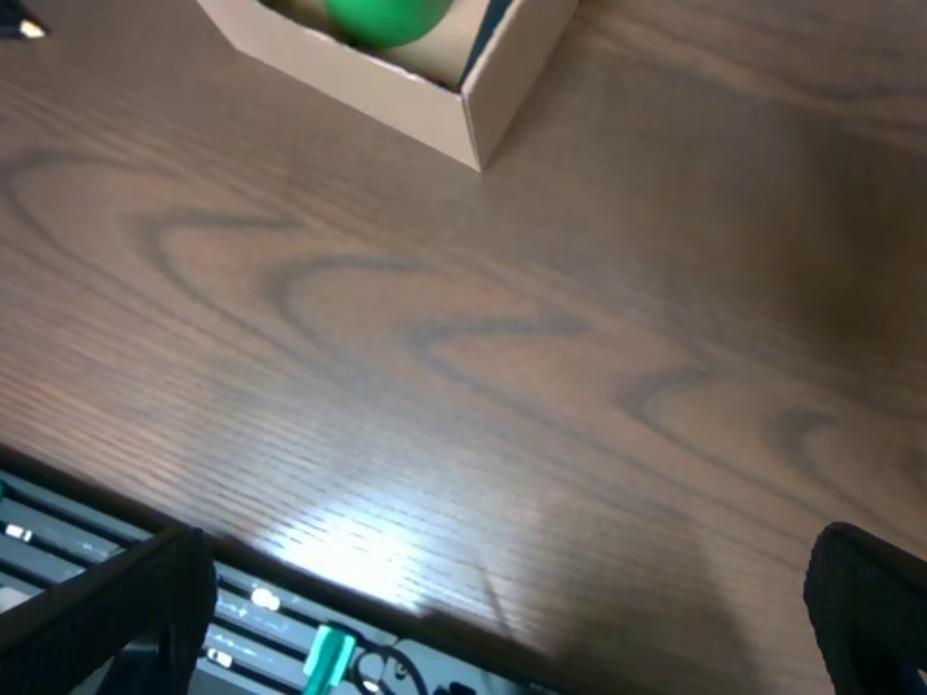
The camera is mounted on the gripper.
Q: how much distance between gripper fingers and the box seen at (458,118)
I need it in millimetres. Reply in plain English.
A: Around 289 mm to the box seen at (458,118).
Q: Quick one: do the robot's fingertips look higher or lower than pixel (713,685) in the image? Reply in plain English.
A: In the image, the robot's fingertips appear higher than pixel (713,685).
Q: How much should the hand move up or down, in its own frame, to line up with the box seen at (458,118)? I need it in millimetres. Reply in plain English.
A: The gripper should go 42 mm up.
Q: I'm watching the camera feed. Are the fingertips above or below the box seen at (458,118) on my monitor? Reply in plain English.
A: The fingertips appear below the box seen at (458,118) in the picture.
